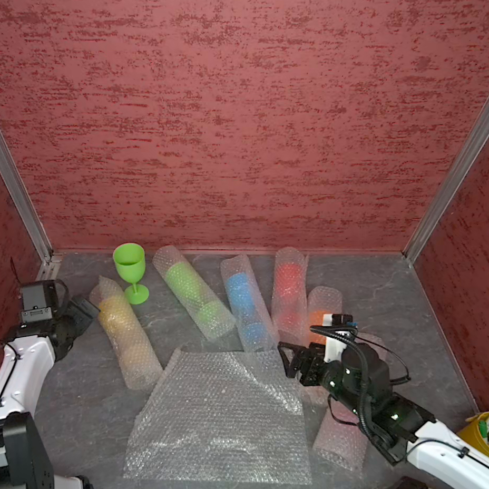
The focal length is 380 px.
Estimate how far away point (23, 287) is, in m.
0.672
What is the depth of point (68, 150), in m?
0.985
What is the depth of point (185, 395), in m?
0.925
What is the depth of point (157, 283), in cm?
114.1
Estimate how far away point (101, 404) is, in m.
0.916
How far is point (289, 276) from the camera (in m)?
1.063
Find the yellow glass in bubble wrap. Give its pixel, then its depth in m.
(139, 359), 0.896 m
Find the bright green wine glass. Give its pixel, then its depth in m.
(130, 258), 1.043 m
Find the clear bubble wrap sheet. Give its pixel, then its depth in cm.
(205, 407), 90.6 cm
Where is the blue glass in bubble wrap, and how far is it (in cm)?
(254, 321), 97.6 cm
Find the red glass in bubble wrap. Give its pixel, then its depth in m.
(289, 292), 1.039 m
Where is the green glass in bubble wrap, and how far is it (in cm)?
(210, 318), 98.4 cm
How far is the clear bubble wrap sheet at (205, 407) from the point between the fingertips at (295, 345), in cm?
27.0
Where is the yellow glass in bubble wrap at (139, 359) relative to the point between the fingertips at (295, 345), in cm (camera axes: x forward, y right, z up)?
9.1, -34.8, -4.6
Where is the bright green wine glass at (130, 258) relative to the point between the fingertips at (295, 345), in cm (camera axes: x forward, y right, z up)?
23.7, -40.0, 20.3
